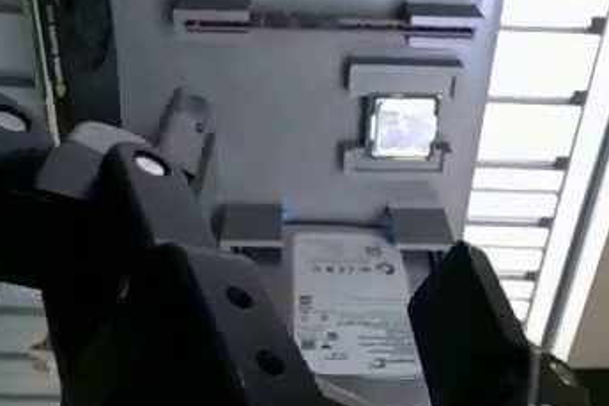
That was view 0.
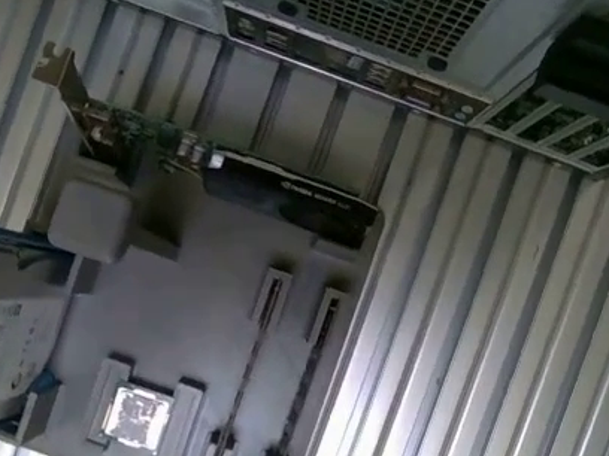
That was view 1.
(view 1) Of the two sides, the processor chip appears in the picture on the left.
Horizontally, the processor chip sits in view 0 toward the right.
